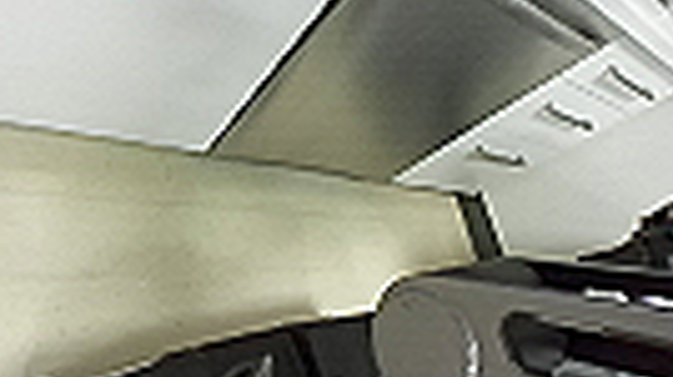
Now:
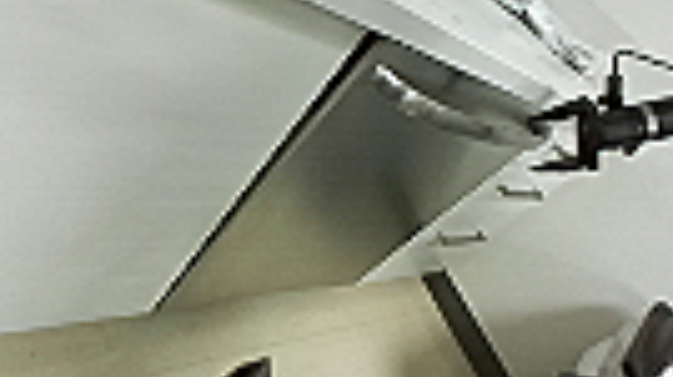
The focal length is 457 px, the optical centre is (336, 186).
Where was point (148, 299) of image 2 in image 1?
[203, 137]
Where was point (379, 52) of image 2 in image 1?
out of view
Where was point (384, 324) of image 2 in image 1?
[410, 225]
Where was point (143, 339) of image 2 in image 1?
[196, 176]
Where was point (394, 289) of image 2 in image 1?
[427, 199]
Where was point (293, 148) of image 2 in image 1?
[347, 0]
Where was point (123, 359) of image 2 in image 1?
[178, 187]
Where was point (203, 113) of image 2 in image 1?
out of view
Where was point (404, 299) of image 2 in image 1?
[434, 210]
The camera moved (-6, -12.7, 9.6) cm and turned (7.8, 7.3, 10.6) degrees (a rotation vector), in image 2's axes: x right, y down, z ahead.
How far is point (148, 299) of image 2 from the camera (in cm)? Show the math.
Match in image 1: (203, 137)
Lens distortion: small
With the camera's turn undone = (203, 137) rotated by (-7.8, -7.3, -10.6) degrees = (136, 230)
Disparity in y = 230 - 299 = -69 px
Pixels from centre = 230 - 186 = 44 px
Depth = (focal length * move down - pixels from centre * move ahead) / disparity = (457 * (-12.7) - 44 * 9.6) / (-69) = (-5803.9 - 422.4) / (-69) = -6226.3 / (-69) = 90.2 cm
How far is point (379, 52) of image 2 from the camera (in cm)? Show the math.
Match in image 1: out of view, so can't triangulate
Depth by eye ~ 53.3 cm
